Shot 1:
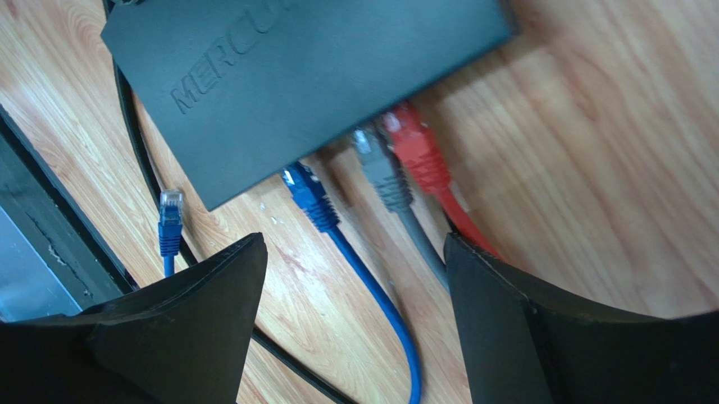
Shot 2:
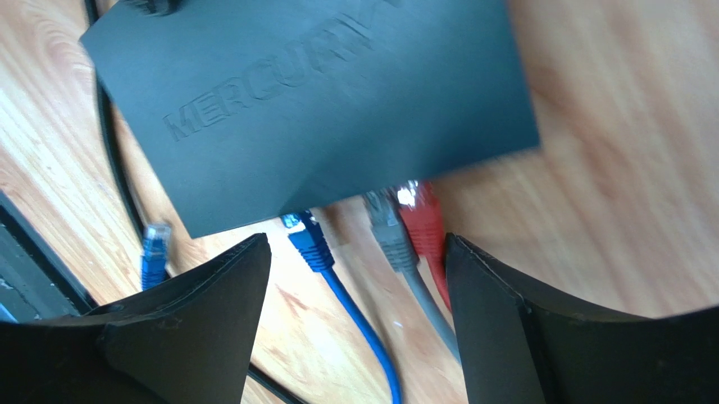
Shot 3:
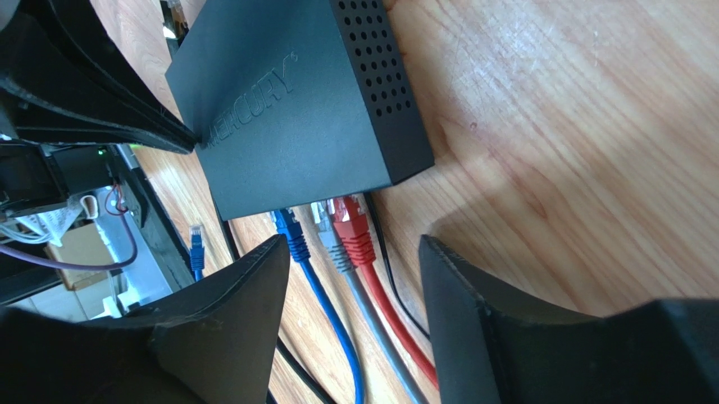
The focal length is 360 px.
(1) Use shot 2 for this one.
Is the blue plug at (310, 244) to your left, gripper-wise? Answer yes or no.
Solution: yes
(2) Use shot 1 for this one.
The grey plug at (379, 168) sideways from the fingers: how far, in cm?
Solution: right by 1.0 centimeters
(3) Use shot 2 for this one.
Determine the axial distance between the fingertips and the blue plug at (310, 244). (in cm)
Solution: 0.5 centimeters
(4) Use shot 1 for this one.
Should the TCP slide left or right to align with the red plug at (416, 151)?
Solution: right
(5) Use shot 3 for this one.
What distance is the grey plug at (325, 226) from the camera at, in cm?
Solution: 16.4 centimeters
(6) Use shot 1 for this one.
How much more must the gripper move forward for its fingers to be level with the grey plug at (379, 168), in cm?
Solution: 1.5 centimeters
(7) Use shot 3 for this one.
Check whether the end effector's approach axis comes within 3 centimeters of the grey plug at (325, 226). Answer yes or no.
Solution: yes
